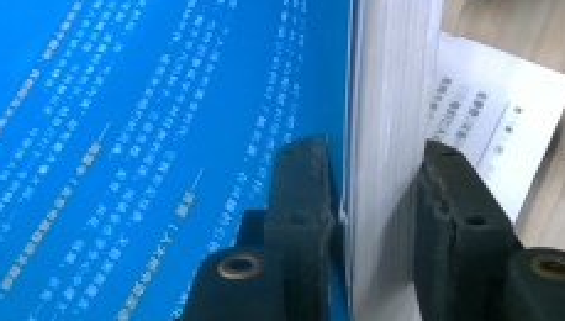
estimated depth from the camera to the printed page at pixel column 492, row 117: 7 inches
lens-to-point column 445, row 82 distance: 7 inches
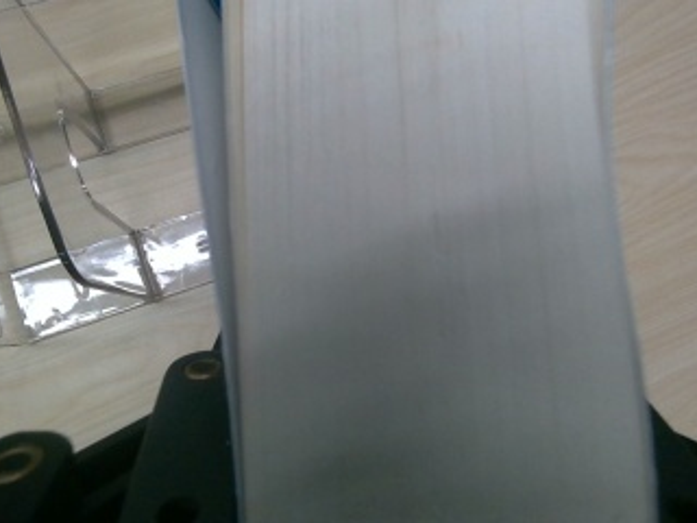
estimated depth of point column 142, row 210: 12 inches
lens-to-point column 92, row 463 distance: 3 inches
